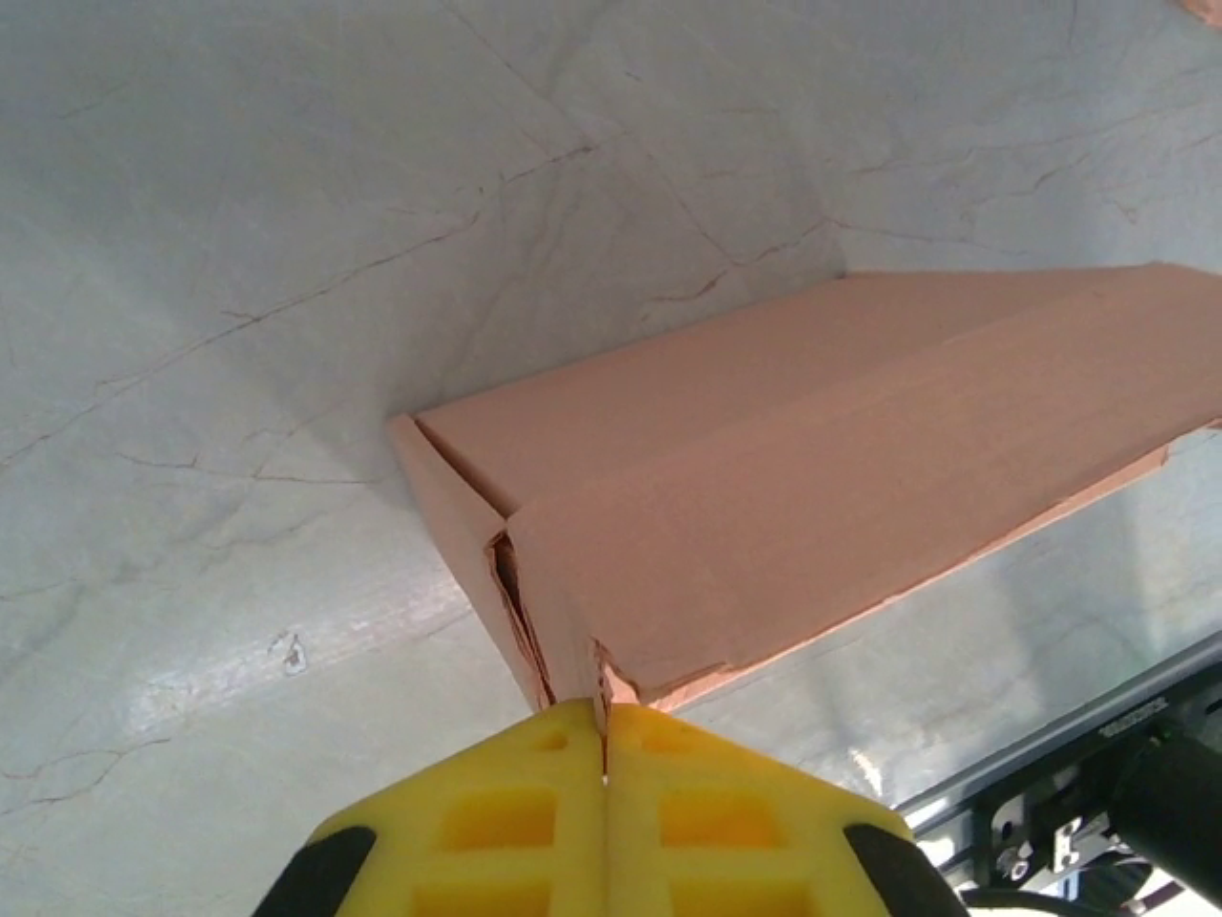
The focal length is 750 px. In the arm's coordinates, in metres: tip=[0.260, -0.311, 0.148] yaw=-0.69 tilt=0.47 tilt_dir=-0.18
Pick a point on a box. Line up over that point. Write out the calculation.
Box: at (663, 511)
Spot straight below the gripper: (546, 667)
Offset right in the picture ≈ 0.013 m
Offset up in the picture ≈ 0.026 m
Picture right, in the arm's axes = (cos(yaw), sin(yaw)) = (cos(-0.69), sin(-0.69)) = (0.771, -0.637)
Picture up, in the arm's axes = (-sin(yaw), cos(yaw)) = (0.637, 0.771)
Move = offset right × picture right + offset up × picture up = 0.013 × (0.771, -0.637) + 0.026 × (0.637, 0.771) = (0.027, 0.012) m
Goal = tip + move = (0.260, -0.311) + (0.027, 0.012) = (0.287, -0.299) m
Distance to move = √(0.027² + 0.012²) = 0.030 m
Lined up to begin with (within 0.02 m)? 0.030 ≥ 0.02, so no
